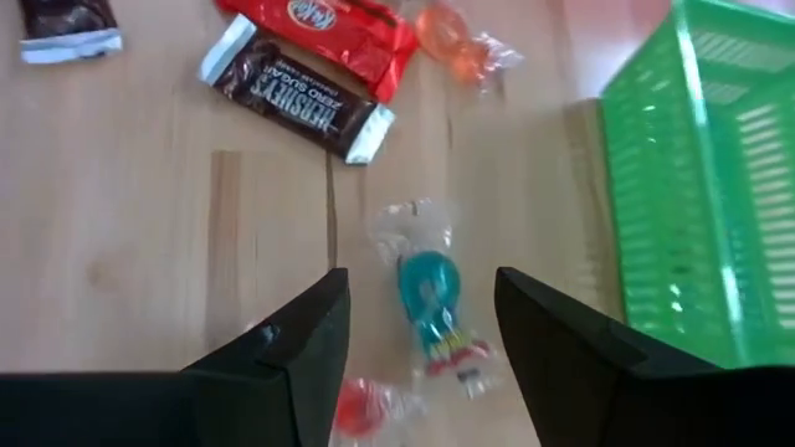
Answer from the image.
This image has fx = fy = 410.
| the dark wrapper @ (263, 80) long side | 0.074 meters |
